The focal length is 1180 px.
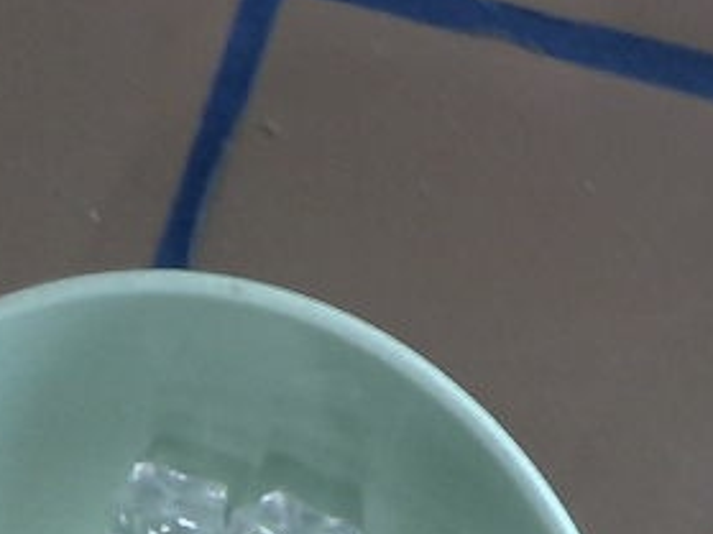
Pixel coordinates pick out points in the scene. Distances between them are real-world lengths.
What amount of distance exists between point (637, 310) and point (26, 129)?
0.491 ft

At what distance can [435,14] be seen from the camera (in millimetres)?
260

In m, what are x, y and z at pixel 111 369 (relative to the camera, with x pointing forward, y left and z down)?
(0.200, 0.039, 0.016)

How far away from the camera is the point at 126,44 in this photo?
11.17 inches

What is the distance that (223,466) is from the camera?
211 mm

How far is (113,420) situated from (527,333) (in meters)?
0.090

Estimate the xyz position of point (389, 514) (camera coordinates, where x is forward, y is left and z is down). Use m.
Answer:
(0.209, -0.006, 0.042)

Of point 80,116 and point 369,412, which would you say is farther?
point 80,116

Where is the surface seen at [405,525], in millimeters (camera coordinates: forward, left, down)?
(209, -9, 44)

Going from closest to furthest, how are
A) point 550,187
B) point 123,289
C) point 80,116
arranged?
point 123,289
point 550,187
point 80,116

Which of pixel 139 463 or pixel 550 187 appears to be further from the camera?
pixel 550 187

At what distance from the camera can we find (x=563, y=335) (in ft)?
0.822

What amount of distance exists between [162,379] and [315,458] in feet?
0.096

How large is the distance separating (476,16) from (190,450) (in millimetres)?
111

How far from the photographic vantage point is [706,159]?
240mm

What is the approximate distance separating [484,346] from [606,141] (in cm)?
5.1

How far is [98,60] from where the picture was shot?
0.286 metres

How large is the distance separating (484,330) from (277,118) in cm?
6.7

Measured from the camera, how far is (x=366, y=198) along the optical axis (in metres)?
0.265

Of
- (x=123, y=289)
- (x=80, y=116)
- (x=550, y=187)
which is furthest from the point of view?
(x=80, y=116)

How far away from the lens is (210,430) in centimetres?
20.8

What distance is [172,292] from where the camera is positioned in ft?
0.635
